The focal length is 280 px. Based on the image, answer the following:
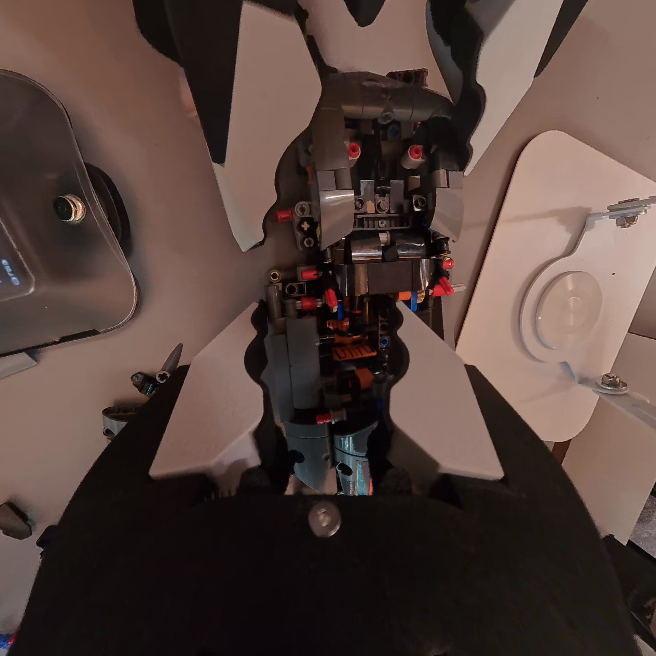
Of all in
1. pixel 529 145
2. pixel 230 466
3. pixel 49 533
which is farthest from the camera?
pixel 529 145

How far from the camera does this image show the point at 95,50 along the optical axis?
12.6cm

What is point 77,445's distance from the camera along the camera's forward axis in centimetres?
16.1

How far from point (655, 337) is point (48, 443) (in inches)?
19.06

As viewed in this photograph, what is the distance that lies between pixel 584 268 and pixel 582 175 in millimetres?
68

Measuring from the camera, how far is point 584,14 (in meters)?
0.177

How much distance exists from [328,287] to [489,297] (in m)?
0.135

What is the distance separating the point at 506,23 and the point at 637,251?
251 mm

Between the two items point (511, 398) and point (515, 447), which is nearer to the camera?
point (515, 447)

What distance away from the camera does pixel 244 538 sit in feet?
0.153

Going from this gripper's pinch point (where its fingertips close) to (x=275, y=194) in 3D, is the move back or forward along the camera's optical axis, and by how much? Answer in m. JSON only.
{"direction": "back", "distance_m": 0.044}

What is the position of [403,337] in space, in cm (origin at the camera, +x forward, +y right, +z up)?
(10.3, 2.8, -0.3)

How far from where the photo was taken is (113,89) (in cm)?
13.1

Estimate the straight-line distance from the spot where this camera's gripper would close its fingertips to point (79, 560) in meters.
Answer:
0.126

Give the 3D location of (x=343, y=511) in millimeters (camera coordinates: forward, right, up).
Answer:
(51, 3, -34)

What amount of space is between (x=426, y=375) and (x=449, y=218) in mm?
90

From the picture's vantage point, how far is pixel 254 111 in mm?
78

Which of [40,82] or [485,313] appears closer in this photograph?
[40,82]

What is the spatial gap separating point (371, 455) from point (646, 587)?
36.5cm

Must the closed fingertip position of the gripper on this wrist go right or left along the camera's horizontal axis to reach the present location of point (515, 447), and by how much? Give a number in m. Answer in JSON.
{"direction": "right", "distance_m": 0.044}

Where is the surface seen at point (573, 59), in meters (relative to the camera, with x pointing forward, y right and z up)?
(0.182, 0.163, 0.178)

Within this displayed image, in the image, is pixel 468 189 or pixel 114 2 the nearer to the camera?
pixel 114 2

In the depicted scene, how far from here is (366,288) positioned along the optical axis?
0.458 ft

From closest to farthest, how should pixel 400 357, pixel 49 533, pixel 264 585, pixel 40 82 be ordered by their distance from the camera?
pixel 264 585
pixel 400 357
pixel 40 82
pixel 49 533

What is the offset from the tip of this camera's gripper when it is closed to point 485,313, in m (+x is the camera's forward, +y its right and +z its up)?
(0.054, 0.118, -0.004)

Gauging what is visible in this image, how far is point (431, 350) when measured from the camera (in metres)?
0.097

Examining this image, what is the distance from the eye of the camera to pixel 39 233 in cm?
12.2
